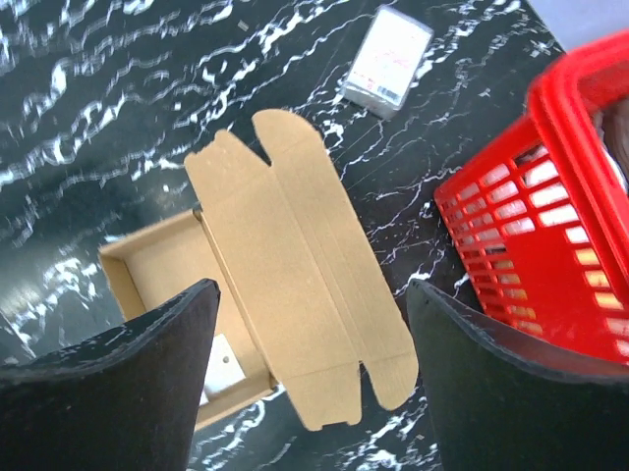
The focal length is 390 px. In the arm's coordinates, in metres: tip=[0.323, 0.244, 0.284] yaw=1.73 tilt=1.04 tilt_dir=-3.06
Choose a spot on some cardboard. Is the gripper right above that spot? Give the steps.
Cardboard: at (309, 311)
Going straight down, the gripper lands at: (289, 297)
Offset right in the picture ≈ 0.015 m
Offset up in the picture ≈ -0.012 m
Picture right, in the arm's axes = (cos(yaw), sin(yaw)) = (cos(1.73), sin(1.73)) = (-0.159, 0.987)
Picture up, in the arm's axes = (-sin(yaw), cos(yaw)) = (-0.987, -0.159)
Move = offset right * picture right + offset up * picture up = 0.015 * (-0.159, 0.987) + (-0.012) * (-0.987, -0.159) = (0.009, 0.017) m
Target = tip + move = (0.323, 0.244) + (0.009, 0.017) = (0.332, 0.261) m
Distance to move = sqrt(0.009^2 + 0.017^2) = 0.019 m
Lined up (within 0.02 m)? 0.019 < 0.02, so yes
